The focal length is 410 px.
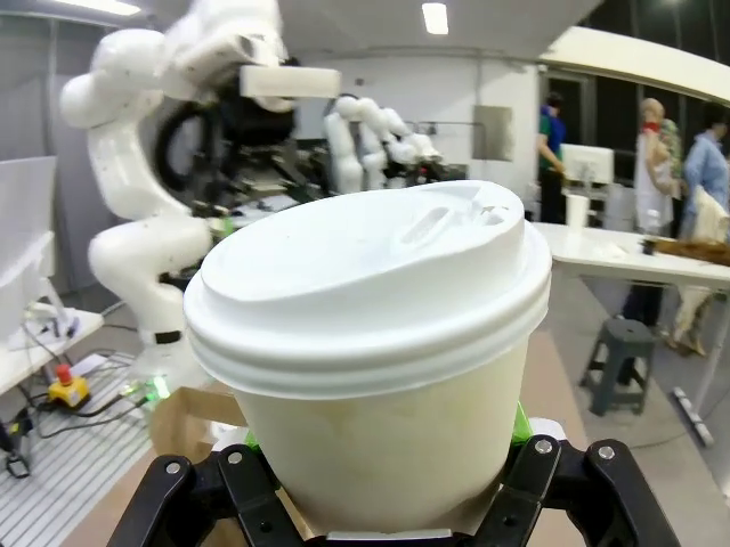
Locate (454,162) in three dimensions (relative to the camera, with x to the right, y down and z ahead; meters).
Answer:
(1.359, -1.839, 6.024)

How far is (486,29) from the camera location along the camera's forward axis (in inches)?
164.35

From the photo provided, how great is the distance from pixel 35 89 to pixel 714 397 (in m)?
4.990

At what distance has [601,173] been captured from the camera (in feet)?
13.613

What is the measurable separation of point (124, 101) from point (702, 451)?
254.7 cm

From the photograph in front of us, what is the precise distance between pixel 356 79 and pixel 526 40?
8.746 feet

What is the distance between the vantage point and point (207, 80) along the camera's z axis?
1.103ft

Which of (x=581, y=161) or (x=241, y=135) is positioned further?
(x=581, y=161)

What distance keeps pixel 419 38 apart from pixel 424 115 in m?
1.329

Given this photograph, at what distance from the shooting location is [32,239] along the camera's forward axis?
33.35 inches

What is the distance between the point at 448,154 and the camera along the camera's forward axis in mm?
6002

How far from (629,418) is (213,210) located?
87.60 inches

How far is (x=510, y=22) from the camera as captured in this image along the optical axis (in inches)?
147.74

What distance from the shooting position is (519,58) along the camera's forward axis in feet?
17.435

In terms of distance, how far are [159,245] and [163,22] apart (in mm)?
3403

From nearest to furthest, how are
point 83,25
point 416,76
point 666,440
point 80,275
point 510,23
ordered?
point 666,440
point 83,25
point 80,275
point 510,23
point 416,76

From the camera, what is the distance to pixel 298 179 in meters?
0.398

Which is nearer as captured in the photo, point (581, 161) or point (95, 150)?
point (95, 150)

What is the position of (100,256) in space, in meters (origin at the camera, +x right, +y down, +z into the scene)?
(-0.458, -0.046, 0.619)

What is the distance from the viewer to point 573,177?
13.806ft

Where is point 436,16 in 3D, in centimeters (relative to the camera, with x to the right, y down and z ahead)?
(75.8, -283.8, 372.9)

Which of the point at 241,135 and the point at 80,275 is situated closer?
the point at 241,135

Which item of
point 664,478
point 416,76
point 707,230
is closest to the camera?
point 664,478
